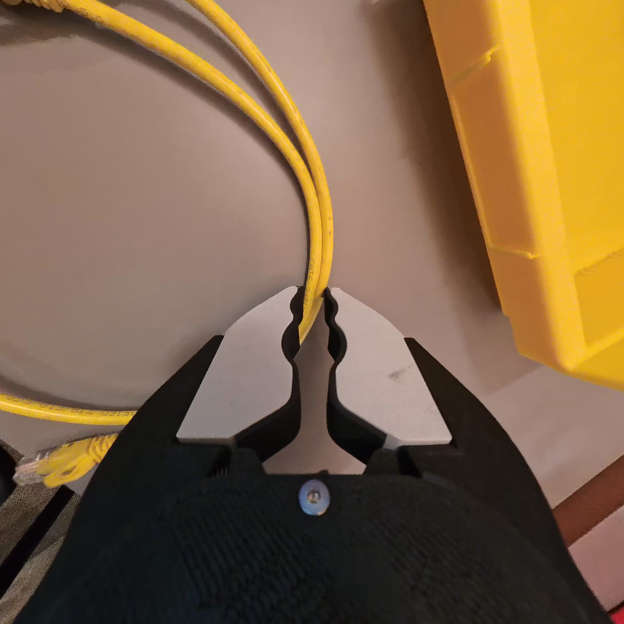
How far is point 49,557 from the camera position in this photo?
958 millimetres

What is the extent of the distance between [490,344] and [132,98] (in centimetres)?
23.5

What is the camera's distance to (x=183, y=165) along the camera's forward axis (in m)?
0.122

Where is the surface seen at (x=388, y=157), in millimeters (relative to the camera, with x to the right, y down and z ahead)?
(40, -81, 139)

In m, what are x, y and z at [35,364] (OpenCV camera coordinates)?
(-0.130, 0.024, 0.130)

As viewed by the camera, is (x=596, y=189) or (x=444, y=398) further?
(x=596, y=189)

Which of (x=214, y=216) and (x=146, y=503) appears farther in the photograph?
(x=214, y=216)

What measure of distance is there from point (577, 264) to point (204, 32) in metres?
0.243

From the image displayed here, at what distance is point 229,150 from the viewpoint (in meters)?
0.124

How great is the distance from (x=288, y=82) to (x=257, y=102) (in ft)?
0.057

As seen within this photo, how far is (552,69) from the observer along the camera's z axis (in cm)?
14.1

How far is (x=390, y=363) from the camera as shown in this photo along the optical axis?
0.085 meters

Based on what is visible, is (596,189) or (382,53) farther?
(596,189)

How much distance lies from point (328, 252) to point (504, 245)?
3.23 inches

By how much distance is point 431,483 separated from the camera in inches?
2.20

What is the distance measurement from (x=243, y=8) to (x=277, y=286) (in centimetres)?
11.9

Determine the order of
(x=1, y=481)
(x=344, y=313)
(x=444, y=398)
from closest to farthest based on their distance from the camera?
1. (x=444, y=398)
2. (x=344, y=313)
3. (x=1, y=481)

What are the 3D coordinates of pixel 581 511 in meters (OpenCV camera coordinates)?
(0.237, 0.175, 0.239)

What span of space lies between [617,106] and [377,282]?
0.174 m

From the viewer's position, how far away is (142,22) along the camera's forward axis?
0.107 m

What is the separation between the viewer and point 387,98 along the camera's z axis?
5.20 inches

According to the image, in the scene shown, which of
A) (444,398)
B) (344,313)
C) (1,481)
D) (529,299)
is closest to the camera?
(444,398)

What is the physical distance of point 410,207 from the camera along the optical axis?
14.8cm
